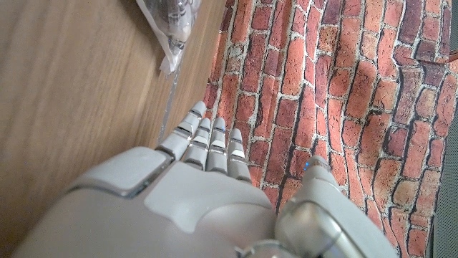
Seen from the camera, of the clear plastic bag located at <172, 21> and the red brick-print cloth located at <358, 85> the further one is the red brick-print cloth.
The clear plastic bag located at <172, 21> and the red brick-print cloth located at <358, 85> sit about 62.4 centimeters from each other.
